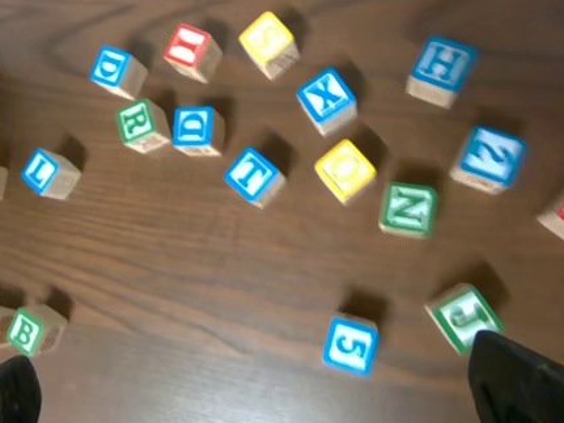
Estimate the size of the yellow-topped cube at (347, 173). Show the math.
Real size ≈ 3.4 cm
Edge pixels: (329, 151), (361, 189)
Size in pixels = √((361 − 329)² + (189 − 151)²) = 50 px
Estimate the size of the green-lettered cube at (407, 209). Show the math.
Real size ≈ 3.1 cm
Edge pixels: (383, 205), (434, 214)
Size in pixels = √((434 − 383)² + (214 − 205)²) = 52 px
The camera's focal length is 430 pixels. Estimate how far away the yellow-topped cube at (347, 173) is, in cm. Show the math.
Distance = focal length × real size / size in pixels = 430 × 3.4 / 50 = 29.2 cm
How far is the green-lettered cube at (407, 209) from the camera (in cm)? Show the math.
Distance = focal length × real size / size in pixels = 430 × 3.1 / 52 = 25.6 cm
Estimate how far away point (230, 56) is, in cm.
34.7
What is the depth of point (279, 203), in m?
0.33
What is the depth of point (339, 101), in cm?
28.7
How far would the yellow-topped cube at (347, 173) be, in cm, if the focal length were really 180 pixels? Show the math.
Distance = focal length × real size / size in pixels = 180 × 3.4 / 50 = 12.2 cm
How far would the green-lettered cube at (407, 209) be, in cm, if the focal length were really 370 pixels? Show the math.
Distance = focal length × real size / size in pixels = 370 × 3.1 / 52 = 22.1 cm
